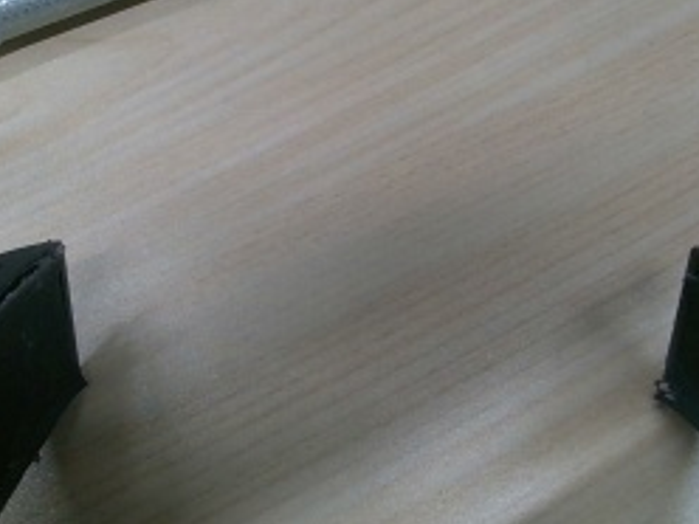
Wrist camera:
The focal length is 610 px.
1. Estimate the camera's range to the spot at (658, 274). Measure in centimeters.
11.1 centimeters.
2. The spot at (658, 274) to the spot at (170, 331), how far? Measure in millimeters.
85 millimeters.
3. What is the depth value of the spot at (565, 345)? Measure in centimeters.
10.5 centimeters.
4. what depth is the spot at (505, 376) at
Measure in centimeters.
10.2 centimeters.
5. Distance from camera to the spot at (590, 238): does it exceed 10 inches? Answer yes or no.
No.
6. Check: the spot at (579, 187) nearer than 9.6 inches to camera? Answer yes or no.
Yes.
